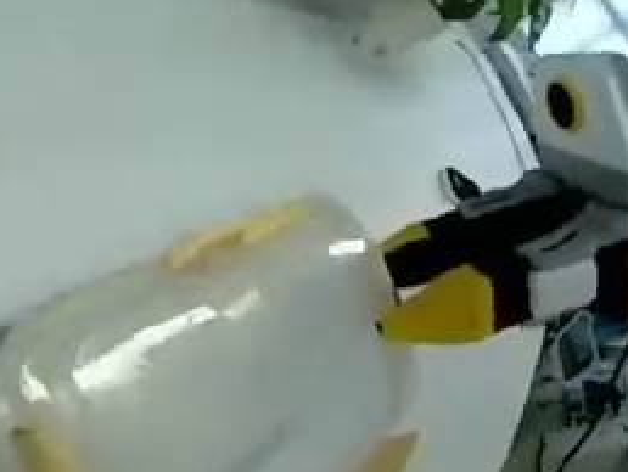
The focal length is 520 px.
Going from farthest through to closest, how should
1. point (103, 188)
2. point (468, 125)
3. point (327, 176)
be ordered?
1. point (468, 125)
2. point (327, 176)
3. point (103, 188)

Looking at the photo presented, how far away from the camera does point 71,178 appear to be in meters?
0.210

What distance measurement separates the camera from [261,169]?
325 millimetres

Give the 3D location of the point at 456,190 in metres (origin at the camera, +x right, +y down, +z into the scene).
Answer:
(0.175, -0.054, 0.603)

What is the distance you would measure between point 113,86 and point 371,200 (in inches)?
9.40

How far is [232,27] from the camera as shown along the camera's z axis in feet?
1.229

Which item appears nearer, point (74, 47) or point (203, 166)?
point (74, 47)

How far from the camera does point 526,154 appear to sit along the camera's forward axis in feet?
4.387

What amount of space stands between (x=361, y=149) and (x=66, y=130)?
28.4 cm

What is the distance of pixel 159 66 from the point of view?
0.944ft

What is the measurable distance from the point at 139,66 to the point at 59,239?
0.424ft

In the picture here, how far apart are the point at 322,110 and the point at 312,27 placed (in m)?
0.126

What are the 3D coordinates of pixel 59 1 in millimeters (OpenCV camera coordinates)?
(-134, -139, 247)

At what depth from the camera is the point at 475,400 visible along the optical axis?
1.544 ft

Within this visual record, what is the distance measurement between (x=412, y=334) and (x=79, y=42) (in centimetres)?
22.2

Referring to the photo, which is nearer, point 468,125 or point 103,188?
point 103,188

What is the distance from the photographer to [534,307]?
0.197 m

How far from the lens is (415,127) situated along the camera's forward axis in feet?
1.976

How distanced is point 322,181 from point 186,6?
0.161 m

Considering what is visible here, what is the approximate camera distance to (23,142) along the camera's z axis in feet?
0.645

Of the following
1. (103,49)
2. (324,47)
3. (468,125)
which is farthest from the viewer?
(468,125)

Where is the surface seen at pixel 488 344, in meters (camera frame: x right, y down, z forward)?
(0.200, 0.111, 0.541)

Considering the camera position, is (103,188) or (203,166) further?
(203,166)
